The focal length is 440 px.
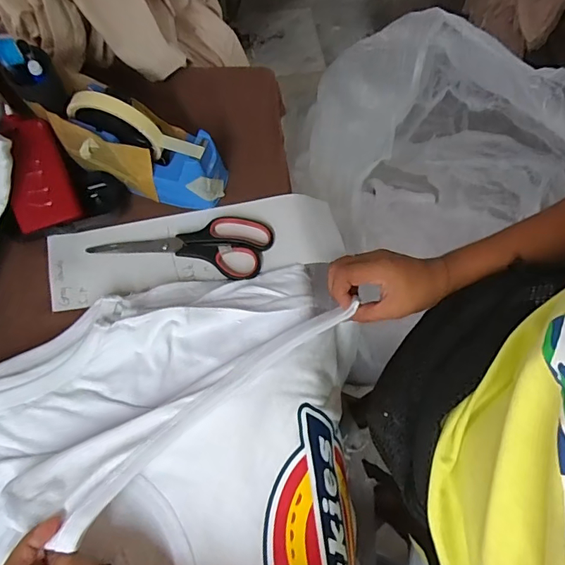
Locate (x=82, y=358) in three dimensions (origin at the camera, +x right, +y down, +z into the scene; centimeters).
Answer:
(-17.6, 6.7, 38.8)

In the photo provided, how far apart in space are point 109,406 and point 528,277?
1.195 ft

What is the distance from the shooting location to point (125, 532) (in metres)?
0.35

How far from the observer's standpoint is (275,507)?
0.37 metres

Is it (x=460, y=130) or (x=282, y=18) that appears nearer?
(x=460, y=130)

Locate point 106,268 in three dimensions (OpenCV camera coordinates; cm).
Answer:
(-17.8, -1.4, 44.4)

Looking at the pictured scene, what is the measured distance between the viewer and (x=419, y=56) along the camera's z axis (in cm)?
52.9

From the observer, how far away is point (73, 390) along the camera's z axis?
0.38 m

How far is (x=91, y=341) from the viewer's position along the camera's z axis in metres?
0.39

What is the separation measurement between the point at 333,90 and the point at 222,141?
211mm

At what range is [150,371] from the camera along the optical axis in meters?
0.39

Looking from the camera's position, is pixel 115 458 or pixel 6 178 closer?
pixel 115 458

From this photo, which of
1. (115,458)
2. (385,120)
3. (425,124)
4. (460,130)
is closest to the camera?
(115,458)

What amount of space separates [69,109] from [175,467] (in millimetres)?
329

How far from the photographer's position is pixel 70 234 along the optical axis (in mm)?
445

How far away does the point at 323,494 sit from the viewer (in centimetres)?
37.7

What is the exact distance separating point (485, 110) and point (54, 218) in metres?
0.71

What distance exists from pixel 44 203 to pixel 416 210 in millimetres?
495

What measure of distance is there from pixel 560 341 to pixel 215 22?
1.938 feet

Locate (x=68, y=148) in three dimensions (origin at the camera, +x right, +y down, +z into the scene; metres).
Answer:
(-0.211, -0.132, 0.436)

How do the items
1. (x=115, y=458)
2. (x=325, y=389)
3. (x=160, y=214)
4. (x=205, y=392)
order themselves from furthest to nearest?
(x=160, y=214), (x=325, y=389), (x=205, y=392), (x=115, y=458)

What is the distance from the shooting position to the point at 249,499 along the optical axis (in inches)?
14.34

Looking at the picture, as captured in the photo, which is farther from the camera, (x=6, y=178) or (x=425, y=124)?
(x=425, y=124)
